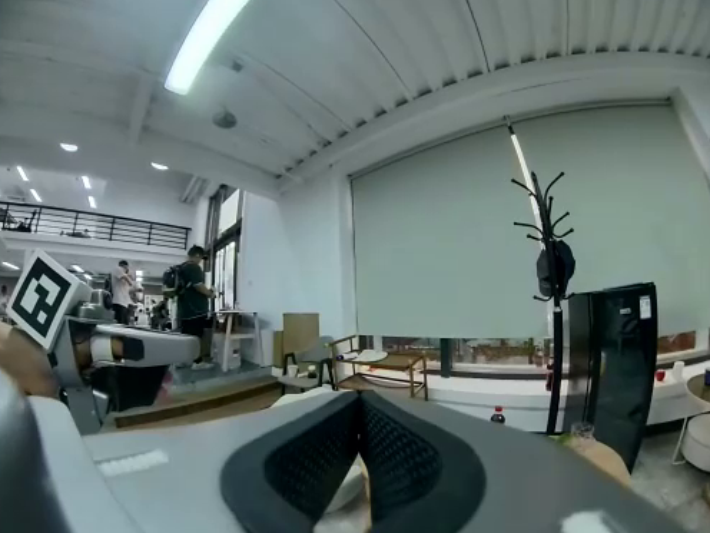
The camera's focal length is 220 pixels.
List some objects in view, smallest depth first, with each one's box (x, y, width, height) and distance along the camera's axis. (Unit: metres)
black coat rack: [511, 171, 63, 263]; 0.891 m
cardboard box: [281, 312, 38, 42]; 2.321 m

